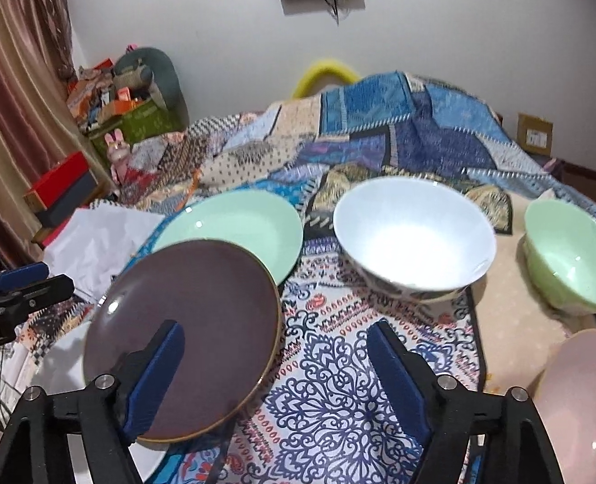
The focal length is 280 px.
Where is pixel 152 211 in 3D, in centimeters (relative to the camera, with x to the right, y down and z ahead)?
(-39.0, -8.5, 67.8)

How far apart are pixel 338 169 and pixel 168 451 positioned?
0.36m

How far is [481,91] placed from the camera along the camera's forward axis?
1.13 meters

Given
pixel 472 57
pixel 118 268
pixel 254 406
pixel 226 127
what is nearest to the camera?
pixel 254 406

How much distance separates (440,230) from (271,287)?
17.0cm

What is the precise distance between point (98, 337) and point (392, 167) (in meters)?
0.45

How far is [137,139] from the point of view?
50.63 inches

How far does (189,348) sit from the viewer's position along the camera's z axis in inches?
8.01

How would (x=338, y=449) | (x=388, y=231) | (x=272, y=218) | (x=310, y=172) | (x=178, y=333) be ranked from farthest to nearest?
(x=310, y=172)
(x=272, y=218)
(x=388, y=231)
(x=338, y=449)
(x=178, y=333)

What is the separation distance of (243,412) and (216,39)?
171.1 cm

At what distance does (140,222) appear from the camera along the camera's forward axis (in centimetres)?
61.0

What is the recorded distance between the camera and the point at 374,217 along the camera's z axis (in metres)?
0.26

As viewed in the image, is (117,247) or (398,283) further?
(117,247)

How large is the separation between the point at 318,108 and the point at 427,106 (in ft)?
1.02

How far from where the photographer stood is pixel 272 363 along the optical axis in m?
0.17

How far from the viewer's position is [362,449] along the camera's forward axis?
139 mm

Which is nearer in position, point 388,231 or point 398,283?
point 398,283

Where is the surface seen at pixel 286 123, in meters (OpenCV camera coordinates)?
(-0.026, -0.334, 0.737)

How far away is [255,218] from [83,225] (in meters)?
0.66

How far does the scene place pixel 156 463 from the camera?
136mm

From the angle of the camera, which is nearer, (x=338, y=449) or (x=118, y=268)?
(x=338, y=449)

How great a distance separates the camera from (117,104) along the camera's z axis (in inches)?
45.55

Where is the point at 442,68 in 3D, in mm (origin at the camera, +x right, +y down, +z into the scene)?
(782, -919, 1122)
